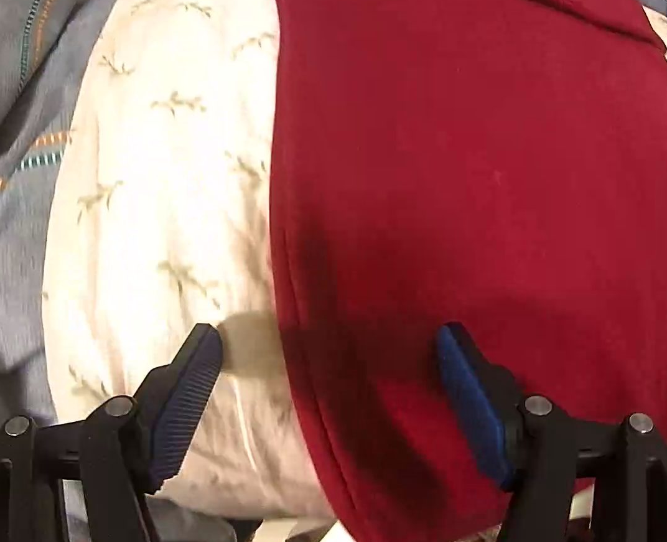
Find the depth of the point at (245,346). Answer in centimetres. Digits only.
12.0
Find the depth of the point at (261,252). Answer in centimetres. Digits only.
12.8
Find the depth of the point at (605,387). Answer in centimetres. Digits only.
11.8
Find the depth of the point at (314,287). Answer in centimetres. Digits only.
12.0
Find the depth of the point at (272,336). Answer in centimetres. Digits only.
12.1
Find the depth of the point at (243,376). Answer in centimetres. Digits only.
11.8
